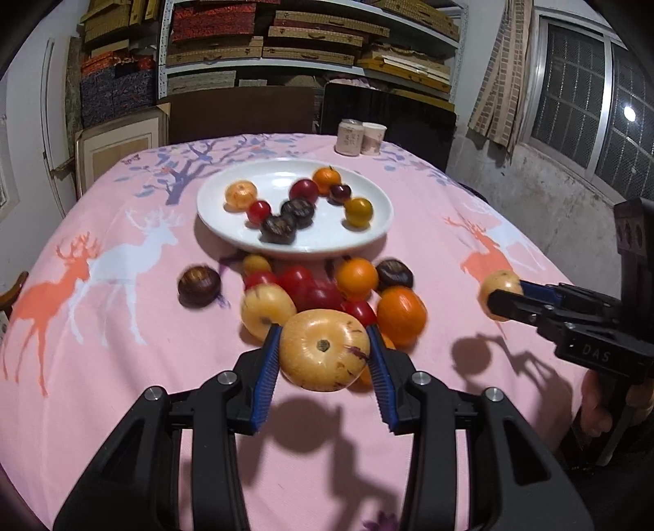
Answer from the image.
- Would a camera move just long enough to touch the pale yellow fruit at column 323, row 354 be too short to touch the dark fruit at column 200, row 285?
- yes
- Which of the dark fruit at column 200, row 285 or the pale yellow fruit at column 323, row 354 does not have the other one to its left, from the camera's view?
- the dark fruit
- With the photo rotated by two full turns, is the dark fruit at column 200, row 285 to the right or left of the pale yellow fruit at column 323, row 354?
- left
